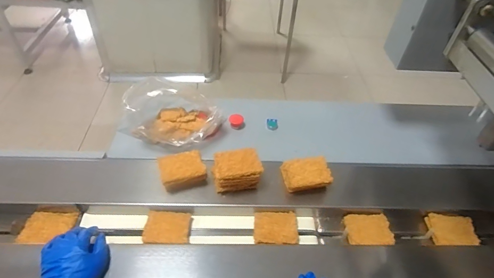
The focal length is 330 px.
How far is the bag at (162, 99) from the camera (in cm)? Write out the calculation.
Edge pixels: (122, 95), (221, 123)
True size ≈ 26.5 cm
Apparent size = √((221 - 122)² + (123 - 95)²) = 103 px
Distance = focal length × true size / apparent size = 330 × 26.5 / 103 = 84.9 cm
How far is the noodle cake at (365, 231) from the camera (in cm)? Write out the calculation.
Edge pixels: (346, 235), (394, 234)
True size ≈ 10.0 cm
Apparent size = √((394 - 346)² + (235 - 234)²) = 48 px
Distance = focal length × true size / apparent size = 330 × 10.0 / 48 = 68.8 cm
